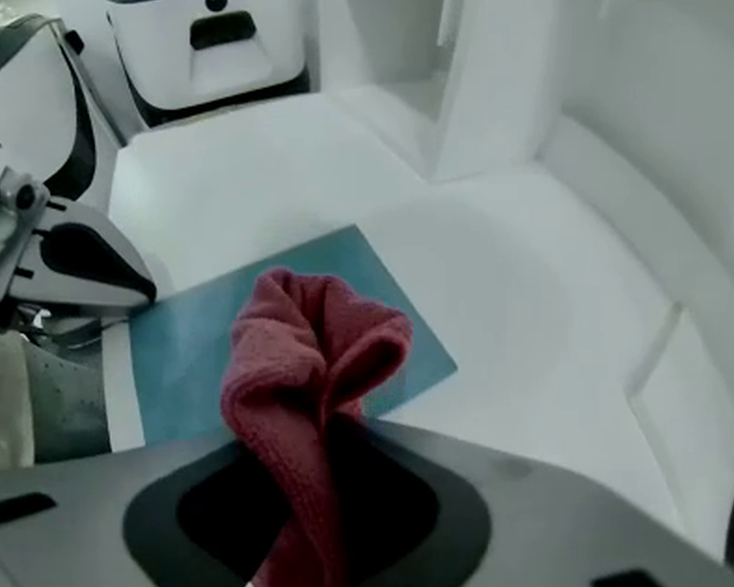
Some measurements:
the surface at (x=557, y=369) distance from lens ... 21.8 centimetres
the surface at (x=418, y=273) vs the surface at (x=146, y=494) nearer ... the surface at (x=146, y=494)
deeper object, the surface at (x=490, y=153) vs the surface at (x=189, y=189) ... the surface at (x=490, y=153)
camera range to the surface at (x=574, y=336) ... 23.8 centimetres
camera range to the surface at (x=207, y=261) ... 22.2 centimetres
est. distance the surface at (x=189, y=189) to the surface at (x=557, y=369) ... 41.3 centimetres
